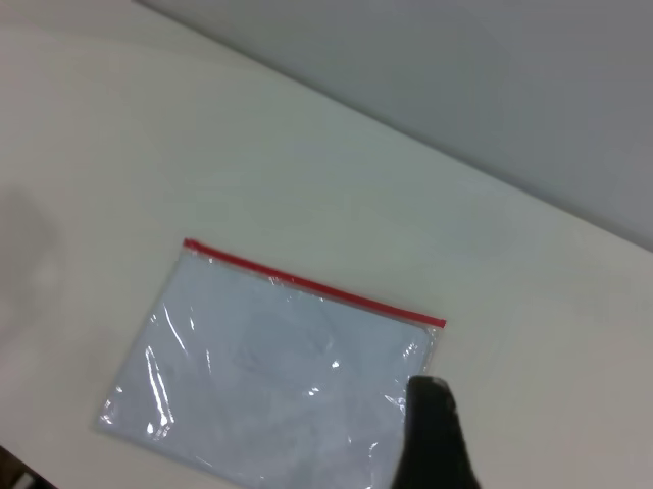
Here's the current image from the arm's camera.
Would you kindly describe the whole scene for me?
A shiny see-through pouch with a coloured strip along its top edge lies on a plain, light surface. A dark, rounded shape, probably part of the gripper, reaches in from the bottom, and a grey area fills the upper right. The rest of the surface looks mostly empty.
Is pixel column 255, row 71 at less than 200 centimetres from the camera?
yes
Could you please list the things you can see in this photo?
A clear plastic pouch, a pale surface, a dark gripper finger
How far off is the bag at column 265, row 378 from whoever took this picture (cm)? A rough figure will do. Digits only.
67
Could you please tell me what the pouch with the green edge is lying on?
The strip along the pouch's edge is actually red rather than green, and the pouch is lying on a pale, plain surface.
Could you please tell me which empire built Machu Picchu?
Machu Picchu was built by the Inca Empire in the fifteenth century.
